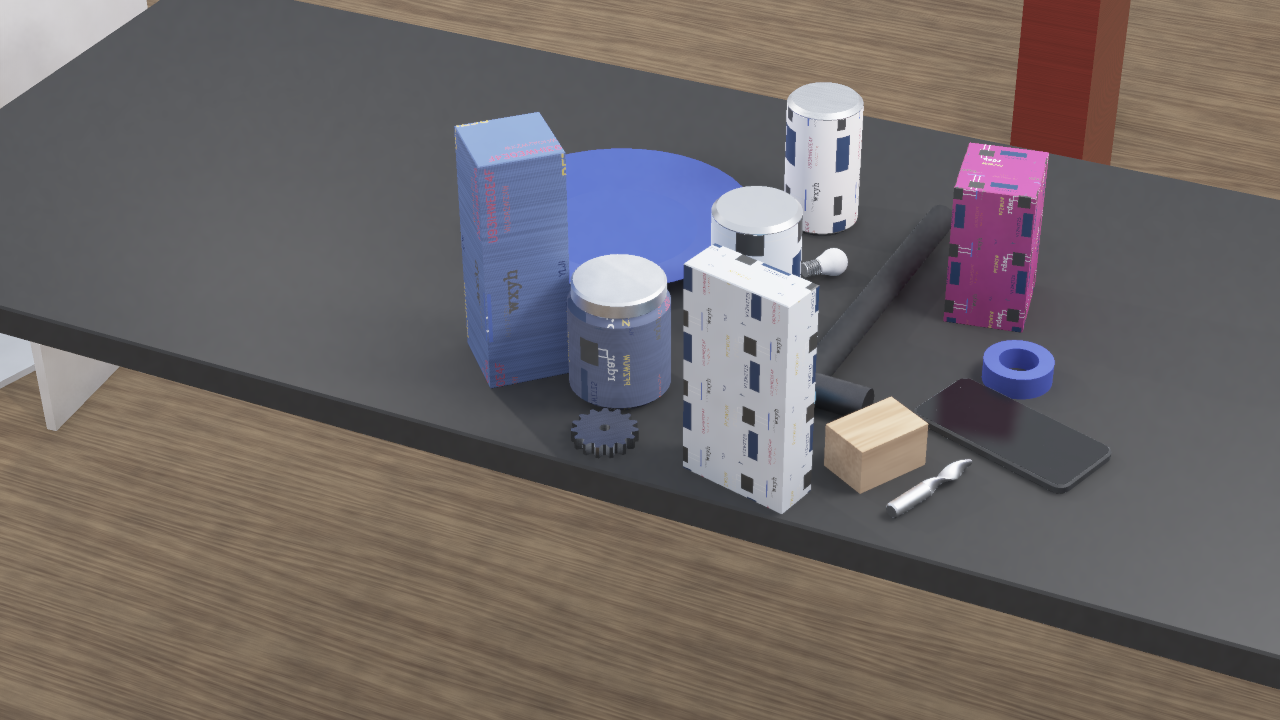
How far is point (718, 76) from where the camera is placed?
3.722 m

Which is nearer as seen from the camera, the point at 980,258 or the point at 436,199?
the point at 980,258

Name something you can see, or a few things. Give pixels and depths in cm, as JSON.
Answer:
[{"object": "box", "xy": [995, 236], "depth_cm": 181.0}]

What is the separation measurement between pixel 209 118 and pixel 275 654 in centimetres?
68.0

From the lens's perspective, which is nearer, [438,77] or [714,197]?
[714,197]

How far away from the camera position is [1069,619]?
1.583m

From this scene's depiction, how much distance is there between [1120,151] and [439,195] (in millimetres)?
1733

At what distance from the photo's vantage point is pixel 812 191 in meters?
1.956

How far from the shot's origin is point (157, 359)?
1850 mm

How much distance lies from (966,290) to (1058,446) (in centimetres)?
19.0

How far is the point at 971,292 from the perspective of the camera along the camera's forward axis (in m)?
1.845

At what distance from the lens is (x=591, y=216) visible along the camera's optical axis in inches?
79.05

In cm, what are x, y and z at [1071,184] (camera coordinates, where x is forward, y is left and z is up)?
(205.6, -39.6, 16.1)

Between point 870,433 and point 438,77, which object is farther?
point 438,77

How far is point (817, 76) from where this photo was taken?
3719mm

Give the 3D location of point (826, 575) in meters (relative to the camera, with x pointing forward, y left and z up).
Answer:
(2.655, -0.221, -0.255)

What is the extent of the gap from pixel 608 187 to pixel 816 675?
2.380 ft

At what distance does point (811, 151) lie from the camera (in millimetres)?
1935
